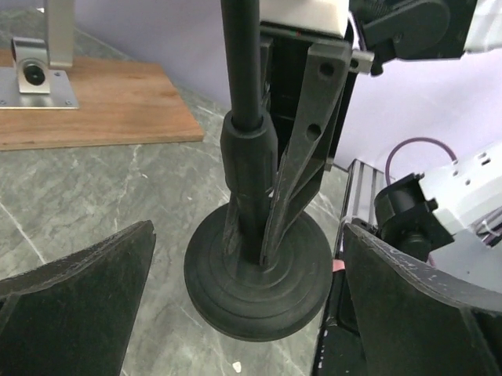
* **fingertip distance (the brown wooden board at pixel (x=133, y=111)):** 43.8 cm.
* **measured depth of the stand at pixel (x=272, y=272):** 23.0 cm.
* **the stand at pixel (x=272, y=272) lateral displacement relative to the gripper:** Right: 1.4 cm.
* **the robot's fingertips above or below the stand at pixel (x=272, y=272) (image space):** Above.
